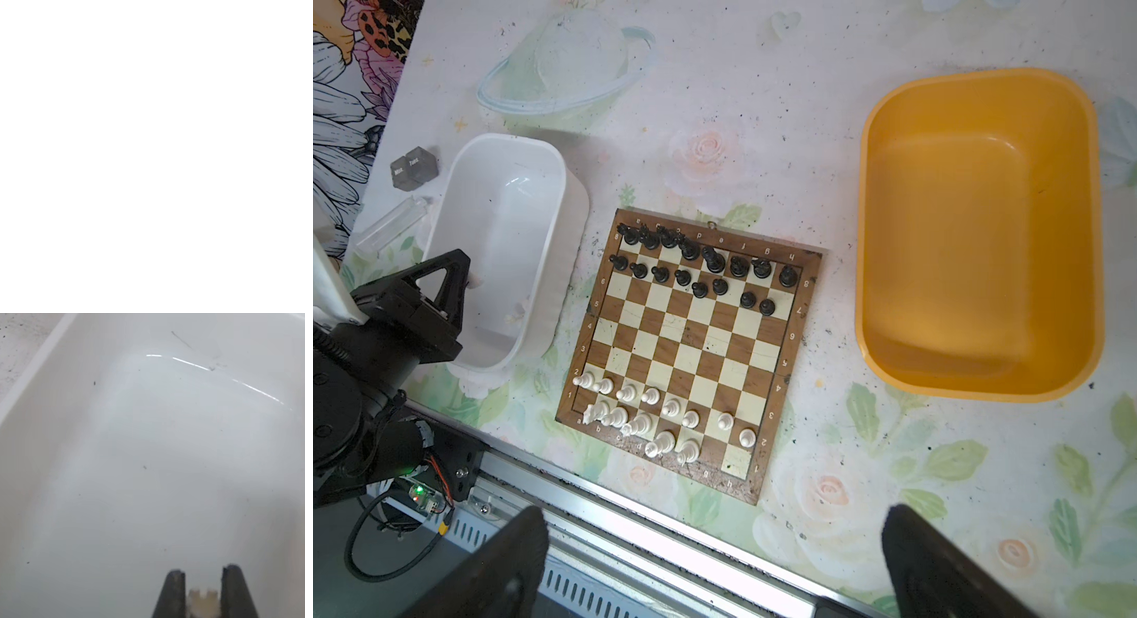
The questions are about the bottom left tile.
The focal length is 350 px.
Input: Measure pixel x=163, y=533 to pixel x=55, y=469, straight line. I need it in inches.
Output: They're about 2.6 in apart.
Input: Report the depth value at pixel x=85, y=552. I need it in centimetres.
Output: Roughly 19.6 cm.
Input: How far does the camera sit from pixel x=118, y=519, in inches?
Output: Close to 7.9 in.
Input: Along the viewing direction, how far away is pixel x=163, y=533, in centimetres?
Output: The camera is 19.8 cm from pixel x=163, y=533.
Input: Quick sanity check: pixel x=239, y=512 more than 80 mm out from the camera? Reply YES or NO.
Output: YES
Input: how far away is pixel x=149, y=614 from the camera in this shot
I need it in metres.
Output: I'd estimate 0.188 m.
